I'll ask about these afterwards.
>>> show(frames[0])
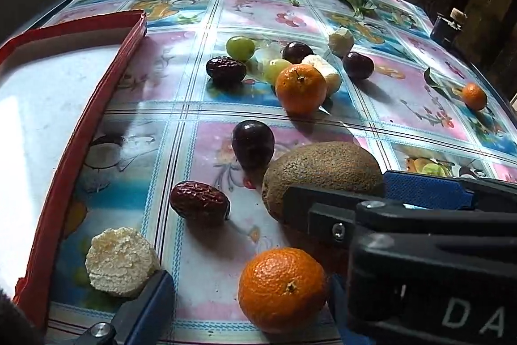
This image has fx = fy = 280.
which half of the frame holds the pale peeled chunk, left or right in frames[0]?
left
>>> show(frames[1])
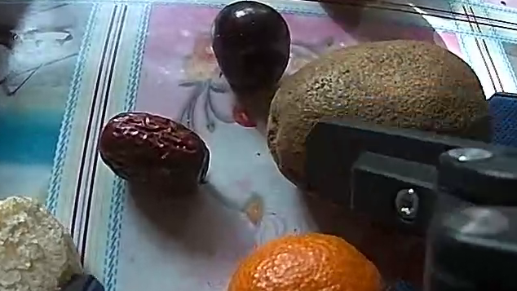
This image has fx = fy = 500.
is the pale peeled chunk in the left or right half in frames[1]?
left
